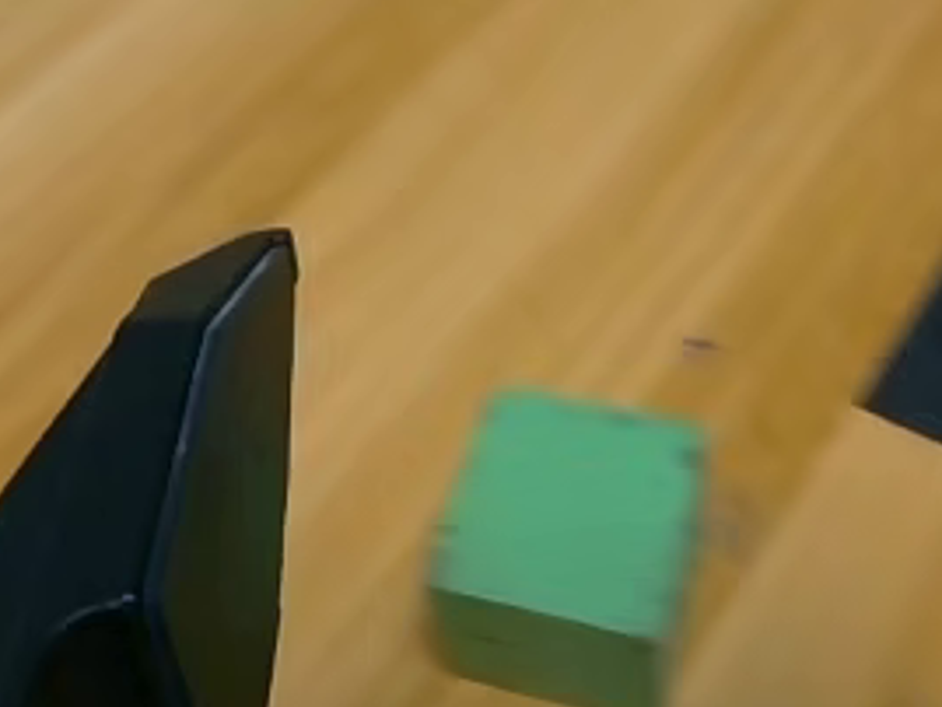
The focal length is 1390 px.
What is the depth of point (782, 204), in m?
0.317
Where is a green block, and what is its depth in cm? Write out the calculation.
Position in the image: (576, 551)
Endpoints: (534, 698), (596, 404)
Size in pixels = √((596 − 534)² + (698 − 404)²) = 300 px
True size ≈ 5.2 cm
Distance = focal length × true size ÷ size in pixels = 1390 × 5.2 ÷ 300 = 24.1 cm
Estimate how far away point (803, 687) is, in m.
0.244
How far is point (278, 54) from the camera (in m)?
0.353
